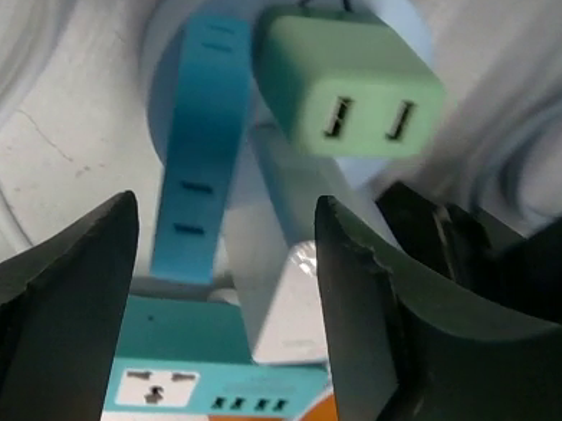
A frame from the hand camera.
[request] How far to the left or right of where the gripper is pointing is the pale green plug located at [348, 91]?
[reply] It comes to 3 centimetres to the right.
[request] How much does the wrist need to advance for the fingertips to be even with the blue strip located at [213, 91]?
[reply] Around 1 centimetre to go.
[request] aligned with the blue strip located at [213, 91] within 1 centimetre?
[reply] No
